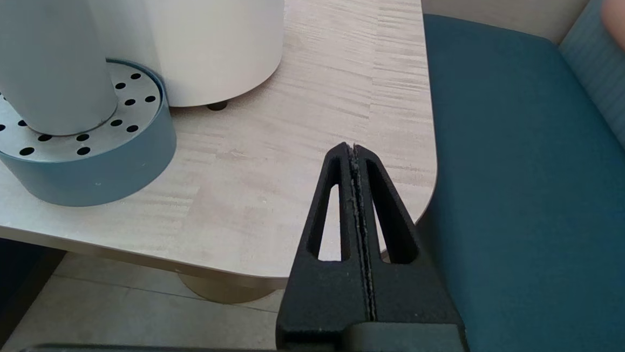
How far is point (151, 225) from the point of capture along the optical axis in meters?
0.254

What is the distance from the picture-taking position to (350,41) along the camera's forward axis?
1.450ft

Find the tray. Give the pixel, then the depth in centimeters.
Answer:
[80,158], 22.8 centimeters

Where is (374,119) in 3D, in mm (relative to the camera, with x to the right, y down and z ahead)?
(63, -57, 349)

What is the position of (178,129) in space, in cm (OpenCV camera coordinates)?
(-12.4, -4.3, 31.9)

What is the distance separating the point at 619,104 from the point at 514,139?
34.4 cm

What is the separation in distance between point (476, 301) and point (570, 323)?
0.482ft

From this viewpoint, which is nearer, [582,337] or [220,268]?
[220,268]

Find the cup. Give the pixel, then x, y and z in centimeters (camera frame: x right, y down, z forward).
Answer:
(41, 56), at (-15.5, -6.8, 19.6)

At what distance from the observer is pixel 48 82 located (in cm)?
20.9

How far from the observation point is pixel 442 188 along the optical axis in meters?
0.678

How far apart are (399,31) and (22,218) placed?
1.502 feet

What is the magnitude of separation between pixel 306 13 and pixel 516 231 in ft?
1.722

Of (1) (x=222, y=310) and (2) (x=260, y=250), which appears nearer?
(2) (x=260, y=250)

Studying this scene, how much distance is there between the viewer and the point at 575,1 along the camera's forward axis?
3.522ft

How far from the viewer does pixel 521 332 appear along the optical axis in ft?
1.676

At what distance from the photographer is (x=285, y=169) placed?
0.298 m

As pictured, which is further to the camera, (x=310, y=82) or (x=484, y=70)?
(x=484, y=70)

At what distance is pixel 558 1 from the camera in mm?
1084
